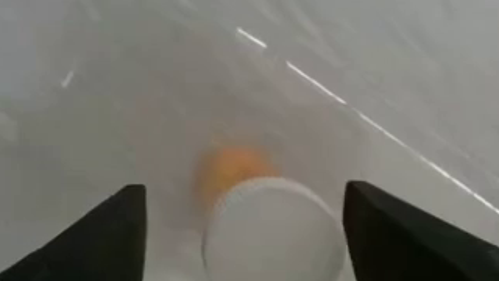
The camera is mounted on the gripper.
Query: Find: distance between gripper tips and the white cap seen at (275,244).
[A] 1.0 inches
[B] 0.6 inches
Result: B
